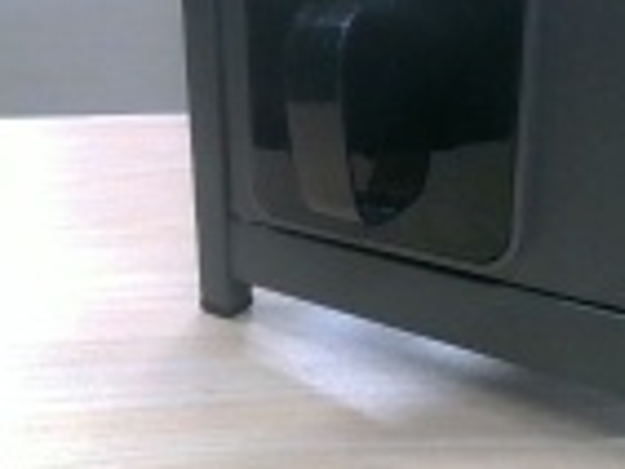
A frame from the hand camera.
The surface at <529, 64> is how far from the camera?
Approximately 19.2 cm.

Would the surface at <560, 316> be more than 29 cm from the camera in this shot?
no

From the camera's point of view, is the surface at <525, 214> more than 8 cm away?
yes

